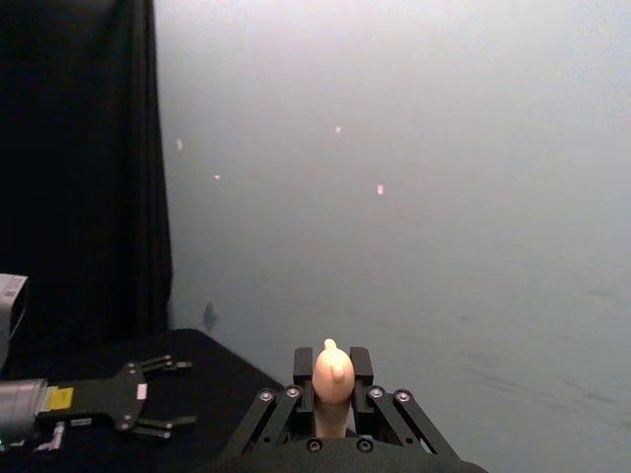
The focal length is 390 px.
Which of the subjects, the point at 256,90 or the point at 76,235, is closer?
the point at 256,90

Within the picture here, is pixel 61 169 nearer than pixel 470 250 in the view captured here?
No

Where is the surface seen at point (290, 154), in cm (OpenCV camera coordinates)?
(-3.7, -13.5, 63.6)

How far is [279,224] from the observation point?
673mm

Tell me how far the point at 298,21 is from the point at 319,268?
0.386 m

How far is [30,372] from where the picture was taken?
0.708 metres

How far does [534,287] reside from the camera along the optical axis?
1.243 ft

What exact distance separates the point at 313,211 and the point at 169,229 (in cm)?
55.8

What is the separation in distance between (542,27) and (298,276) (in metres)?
0.458

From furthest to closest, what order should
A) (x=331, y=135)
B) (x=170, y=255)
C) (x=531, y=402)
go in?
1. (x=170, y=255)
2. (x=331, y=135)
3. (x=531, y=402)

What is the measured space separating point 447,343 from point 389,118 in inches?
11.15

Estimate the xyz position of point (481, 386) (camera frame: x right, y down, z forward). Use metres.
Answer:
(0.187, 0.167, 0.428)

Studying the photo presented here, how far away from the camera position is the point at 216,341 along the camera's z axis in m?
0.880

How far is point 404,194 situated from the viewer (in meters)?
0.481

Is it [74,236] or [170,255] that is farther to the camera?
[170,255]

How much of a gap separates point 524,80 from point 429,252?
0.204m

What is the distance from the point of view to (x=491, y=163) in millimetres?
400

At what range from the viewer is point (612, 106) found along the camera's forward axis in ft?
1.057

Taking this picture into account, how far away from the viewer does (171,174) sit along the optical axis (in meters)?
0.983

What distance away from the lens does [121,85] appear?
95.2 cm

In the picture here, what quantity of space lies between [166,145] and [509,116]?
0.842 meters

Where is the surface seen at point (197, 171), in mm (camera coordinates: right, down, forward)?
(-262, -147, 879)

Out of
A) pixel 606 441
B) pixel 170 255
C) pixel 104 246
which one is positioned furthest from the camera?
pixel 170 255
